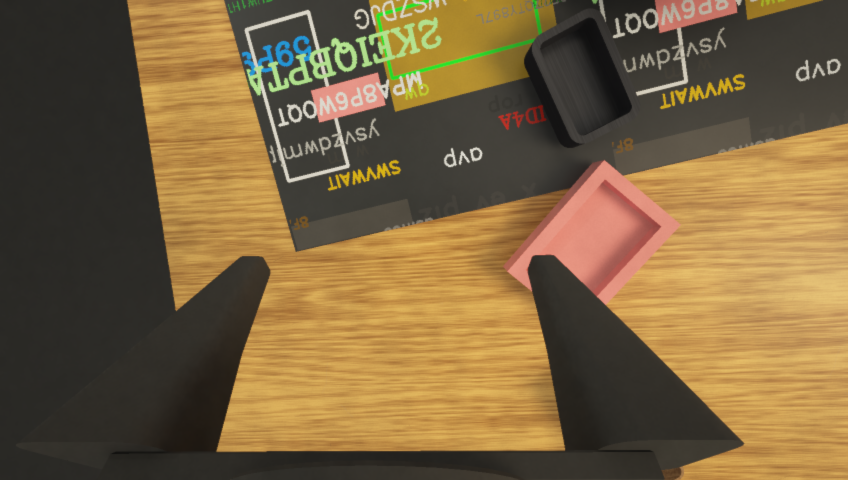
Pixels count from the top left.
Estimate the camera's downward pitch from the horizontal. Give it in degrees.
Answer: roughly 82 degrees
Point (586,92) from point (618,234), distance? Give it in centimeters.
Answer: roughly 9.6 centimetres
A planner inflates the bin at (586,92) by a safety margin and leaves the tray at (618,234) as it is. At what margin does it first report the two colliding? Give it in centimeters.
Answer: roughly 1.5 centimetres
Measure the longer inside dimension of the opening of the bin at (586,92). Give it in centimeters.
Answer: roughly 6.1 centimetres
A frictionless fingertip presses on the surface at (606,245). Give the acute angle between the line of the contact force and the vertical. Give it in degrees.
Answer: roughly 0 degrees
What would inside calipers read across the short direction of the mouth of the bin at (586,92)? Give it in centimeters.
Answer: roughly 3.5 centimetres
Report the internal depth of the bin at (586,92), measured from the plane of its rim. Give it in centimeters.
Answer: roughly 1.5 centimetres
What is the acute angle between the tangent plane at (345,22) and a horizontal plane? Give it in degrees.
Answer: roughly 0 degrees
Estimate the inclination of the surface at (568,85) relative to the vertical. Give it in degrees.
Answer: roughly 90 degrees
